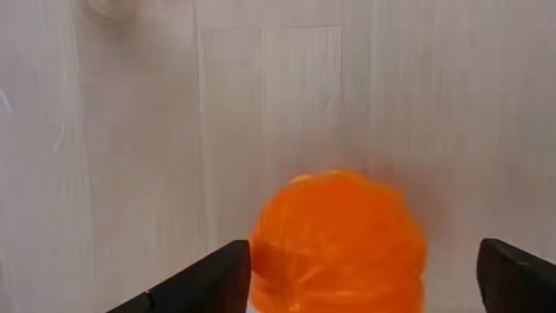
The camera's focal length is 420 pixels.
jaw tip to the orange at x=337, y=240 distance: 1.6 centimeters
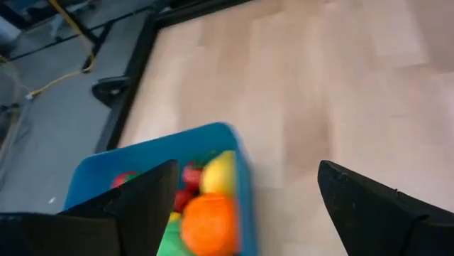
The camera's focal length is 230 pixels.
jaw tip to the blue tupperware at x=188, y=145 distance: 12.3 centimeters
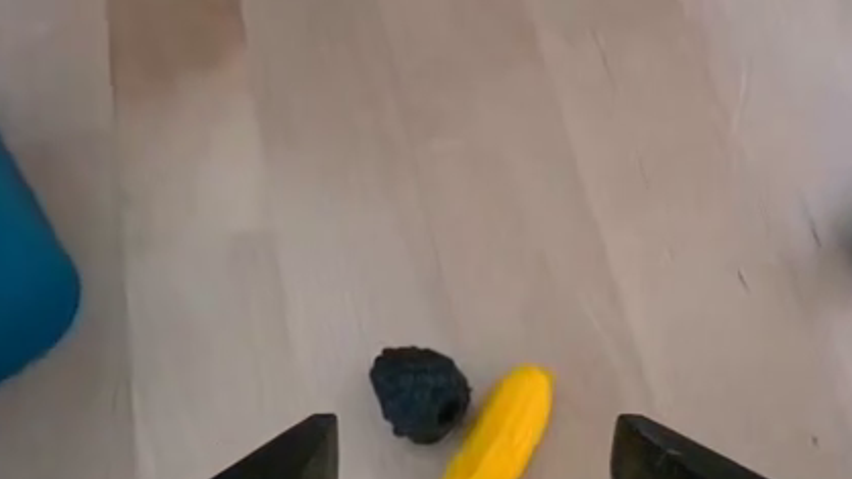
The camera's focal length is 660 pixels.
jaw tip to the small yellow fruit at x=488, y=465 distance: 5.1 centimeters
